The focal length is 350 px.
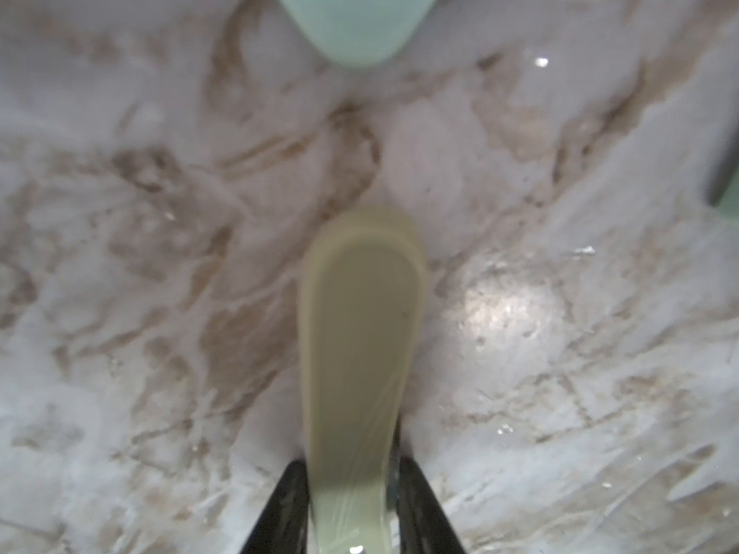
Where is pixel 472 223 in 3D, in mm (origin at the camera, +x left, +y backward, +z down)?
(-19, -65, -9)

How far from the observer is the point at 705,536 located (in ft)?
0.361

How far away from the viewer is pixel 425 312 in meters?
0.073

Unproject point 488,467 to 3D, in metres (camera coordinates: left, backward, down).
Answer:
(-0.031, -0.094, 0.047)

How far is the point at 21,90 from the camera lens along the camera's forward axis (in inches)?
2.08

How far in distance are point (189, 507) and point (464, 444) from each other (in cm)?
8.0

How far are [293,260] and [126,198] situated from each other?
3.1 cm

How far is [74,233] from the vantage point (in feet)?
0.207

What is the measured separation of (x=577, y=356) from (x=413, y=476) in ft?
0.149

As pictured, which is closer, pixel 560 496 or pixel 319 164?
pixel 319 164

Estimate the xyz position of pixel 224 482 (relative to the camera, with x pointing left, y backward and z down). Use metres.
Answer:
(0.040, -0.094, 0.053)

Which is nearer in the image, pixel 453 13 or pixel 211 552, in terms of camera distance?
pixel 453 13

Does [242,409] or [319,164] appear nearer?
[319,164]

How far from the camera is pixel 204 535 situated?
0.105m

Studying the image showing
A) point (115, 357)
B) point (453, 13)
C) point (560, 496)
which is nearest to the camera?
point (453, 13)

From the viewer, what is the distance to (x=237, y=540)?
10.6cm

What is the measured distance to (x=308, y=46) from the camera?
0.052 metres

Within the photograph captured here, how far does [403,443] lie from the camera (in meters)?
0.089

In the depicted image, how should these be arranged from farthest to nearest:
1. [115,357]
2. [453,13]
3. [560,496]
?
[560,496] → [115,357] → [453,13]

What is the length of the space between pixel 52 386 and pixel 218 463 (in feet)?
0.139

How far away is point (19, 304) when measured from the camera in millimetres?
69

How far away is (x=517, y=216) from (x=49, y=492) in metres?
0.139

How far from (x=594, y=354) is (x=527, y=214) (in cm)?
3.6
